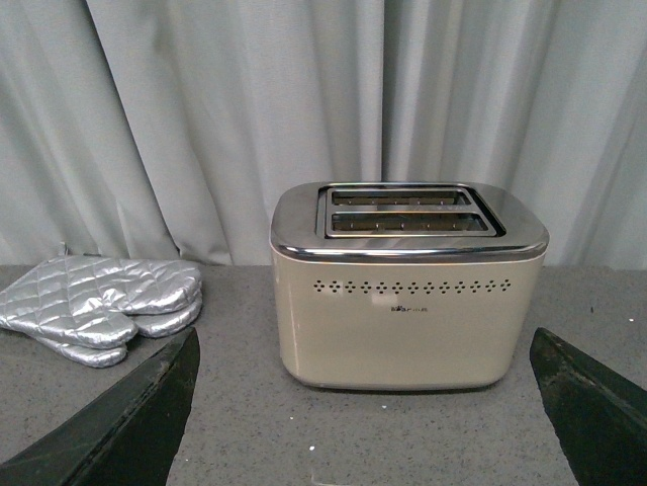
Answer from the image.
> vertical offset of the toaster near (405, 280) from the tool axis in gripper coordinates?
Down: 12.3 centimeters.
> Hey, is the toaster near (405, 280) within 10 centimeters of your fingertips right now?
No.
